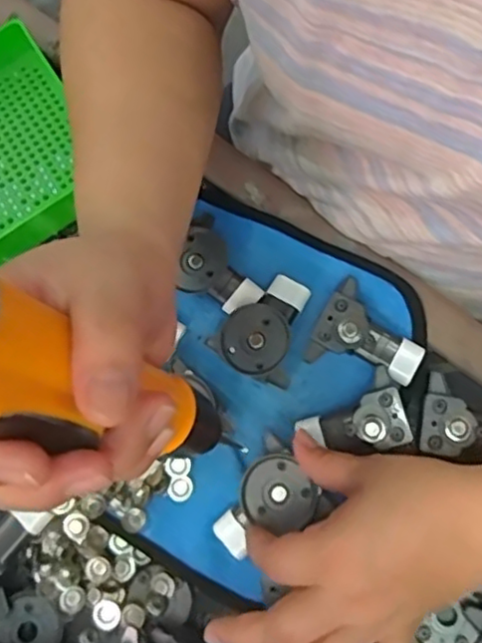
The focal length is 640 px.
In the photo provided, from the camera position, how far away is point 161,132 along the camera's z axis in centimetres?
29.9

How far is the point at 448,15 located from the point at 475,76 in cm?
2.5

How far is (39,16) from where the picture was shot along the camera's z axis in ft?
1.577

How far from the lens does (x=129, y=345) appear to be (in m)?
0.188

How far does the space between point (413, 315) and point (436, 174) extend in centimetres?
11.8

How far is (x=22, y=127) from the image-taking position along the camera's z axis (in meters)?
0.462

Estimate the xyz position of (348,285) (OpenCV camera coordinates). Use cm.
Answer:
(6.6, -2.2, 39.0)

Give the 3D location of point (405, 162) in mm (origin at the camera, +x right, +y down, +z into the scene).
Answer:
(79, -76, 296)

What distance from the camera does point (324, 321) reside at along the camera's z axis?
381 mm

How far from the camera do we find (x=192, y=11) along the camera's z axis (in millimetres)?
344

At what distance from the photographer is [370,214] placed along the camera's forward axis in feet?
1.216

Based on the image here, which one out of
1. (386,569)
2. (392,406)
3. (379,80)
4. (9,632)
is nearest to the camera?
(379,80)

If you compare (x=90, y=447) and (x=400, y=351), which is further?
(x=400, y=351)

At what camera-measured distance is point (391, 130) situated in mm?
282

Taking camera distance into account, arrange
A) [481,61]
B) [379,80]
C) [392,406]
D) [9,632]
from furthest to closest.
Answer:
[9,632], [392,406], [379,80], [481,61]

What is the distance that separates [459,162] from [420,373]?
0.147 meters

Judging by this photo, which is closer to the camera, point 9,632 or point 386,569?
point 386,569

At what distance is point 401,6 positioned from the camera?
0.233 m

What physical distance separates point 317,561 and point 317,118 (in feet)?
0.681

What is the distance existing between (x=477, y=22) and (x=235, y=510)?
0.952 ft

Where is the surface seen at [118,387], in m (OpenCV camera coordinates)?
(-0.034, 0.018, 0.185)

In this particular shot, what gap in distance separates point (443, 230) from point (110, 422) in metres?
0.221
